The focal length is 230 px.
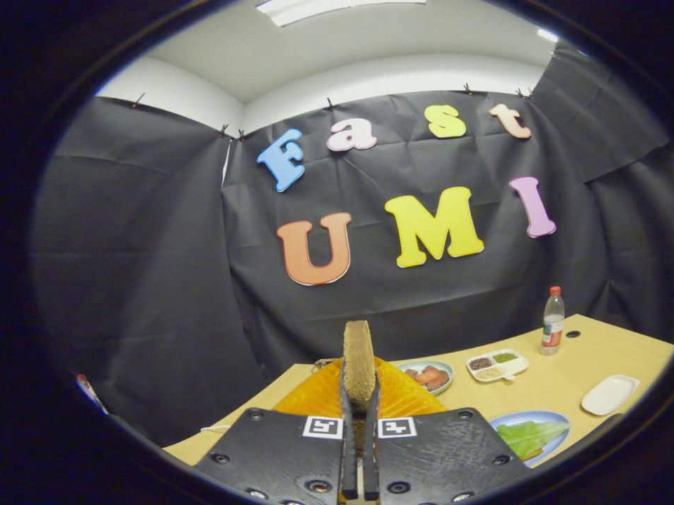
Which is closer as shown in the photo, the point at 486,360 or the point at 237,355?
the point at 486,360

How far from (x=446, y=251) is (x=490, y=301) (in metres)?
0.30

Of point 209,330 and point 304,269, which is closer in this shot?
point 209,330

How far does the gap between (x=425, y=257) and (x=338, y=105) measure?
1.01m

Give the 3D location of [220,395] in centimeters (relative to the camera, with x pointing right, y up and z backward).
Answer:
(-48.4, -61.7, -60.1)

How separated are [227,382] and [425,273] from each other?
36.81 inches

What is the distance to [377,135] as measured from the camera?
907mm

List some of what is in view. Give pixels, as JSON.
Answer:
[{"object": "tan table", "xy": [564, 383]}, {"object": "leafy greens", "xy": [524, 436]}]

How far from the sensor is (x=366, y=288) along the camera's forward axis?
2.810 ft

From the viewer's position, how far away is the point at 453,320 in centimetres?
74.3

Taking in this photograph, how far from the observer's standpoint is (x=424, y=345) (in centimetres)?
76.2

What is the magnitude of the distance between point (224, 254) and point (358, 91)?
122.5 centimetres

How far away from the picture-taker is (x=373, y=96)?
0.94 metres

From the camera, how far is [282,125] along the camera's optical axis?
1.03 m

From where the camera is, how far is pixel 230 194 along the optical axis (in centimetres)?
95.4

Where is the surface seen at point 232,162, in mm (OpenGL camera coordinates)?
(-566, 533, -999)

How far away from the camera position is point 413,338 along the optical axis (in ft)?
2.55

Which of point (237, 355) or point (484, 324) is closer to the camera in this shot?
point (484, 324)
